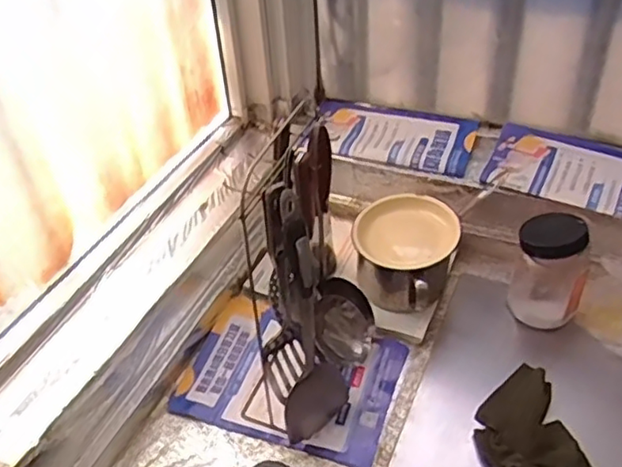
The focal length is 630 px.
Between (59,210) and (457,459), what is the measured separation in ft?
1.866

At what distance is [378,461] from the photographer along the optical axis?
29.74 inches

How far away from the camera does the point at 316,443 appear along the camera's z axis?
774 mm

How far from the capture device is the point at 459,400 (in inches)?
32.87

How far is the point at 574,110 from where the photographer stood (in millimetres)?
964

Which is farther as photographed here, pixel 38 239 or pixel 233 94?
pixel 233 94

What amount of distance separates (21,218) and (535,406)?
2.161ft

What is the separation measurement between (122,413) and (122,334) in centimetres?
10.8

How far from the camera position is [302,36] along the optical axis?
1.039m

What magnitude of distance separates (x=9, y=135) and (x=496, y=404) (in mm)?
661

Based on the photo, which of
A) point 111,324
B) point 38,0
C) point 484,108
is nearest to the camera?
point 38,0

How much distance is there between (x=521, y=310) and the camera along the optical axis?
2.987 feet

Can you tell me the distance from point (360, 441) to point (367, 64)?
2.089 ft

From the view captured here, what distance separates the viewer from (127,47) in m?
0.813

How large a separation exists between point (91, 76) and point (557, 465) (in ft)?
2.366

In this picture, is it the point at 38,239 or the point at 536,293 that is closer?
the point at 38,239

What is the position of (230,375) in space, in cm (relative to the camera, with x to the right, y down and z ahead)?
(-11.1, 19.6, 86.6)

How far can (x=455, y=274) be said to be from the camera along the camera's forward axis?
3.261 feet

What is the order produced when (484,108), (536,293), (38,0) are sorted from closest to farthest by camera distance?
(38,0), (536,293), (484,108)

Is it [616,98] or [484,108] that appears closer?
[616,98]

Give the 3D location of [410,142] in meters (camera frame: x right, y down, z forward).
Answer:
(0.165, -0.151, 1.046)

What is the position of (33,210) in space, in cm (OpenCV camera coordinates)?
(-32.5, -2.7, 73.5)

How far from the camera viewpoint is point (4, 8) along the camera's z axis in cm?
64.9
